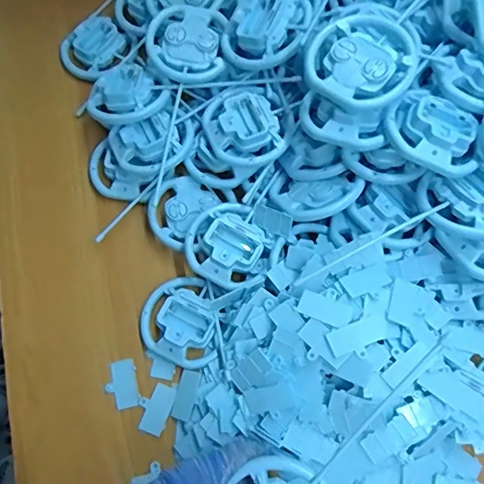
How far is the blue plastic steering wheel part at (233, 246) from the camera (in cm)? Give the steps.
Edges: (186, 262), (260, 207)
Real size ~ 10.2 cm
Size in pixels = sqrt((260 - 186)**2 + (262 - 207)**2) = 92 px
Focal length ~ 490 px
Depth = focal length * real size / size in pixels = 490 * 10.2 / 92 = 54.3 cm
